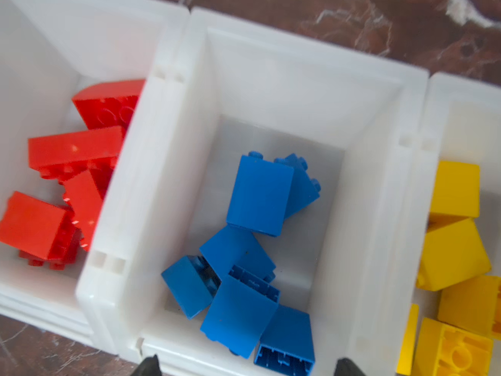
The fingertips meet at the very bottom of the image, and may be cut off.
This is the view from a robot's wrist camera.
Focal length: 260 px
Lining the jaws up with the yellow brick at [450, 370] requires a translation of 13 cm to the right and 6 cm down.
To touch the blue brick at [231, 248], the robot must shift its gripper 1 cm to the left, 0 cm up and 7 cm forward.
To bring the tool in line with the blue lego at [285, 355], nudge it right.
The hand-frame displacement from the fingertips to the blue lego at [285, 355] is 2 cm to the right, 4 cm down and 4 cm forward.
